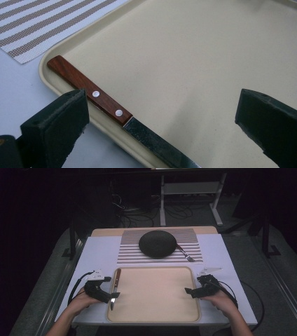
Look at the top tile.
What depth would a depth sensor at the camera report for the knife at (105, 101)?
Options: 38.5 inches | 5.2 inches | 19.8 inches | 10.1 inches
Answer: 5.2 inches
Point (101, 128) further away than point (266, 32)?
Options: No | Yes
Answer: No
From this vantage point, how far off is point (199, 32)?
Options: 62.8 inches | 32.3 inches | 8.6 inches | 16.6 inches
Answer: 8.6 inches
Which is the far one, point (84, 19) or point (201, 79)?
Options: point (84, 19) | point (201, 79)
Answer: point (84, 19)
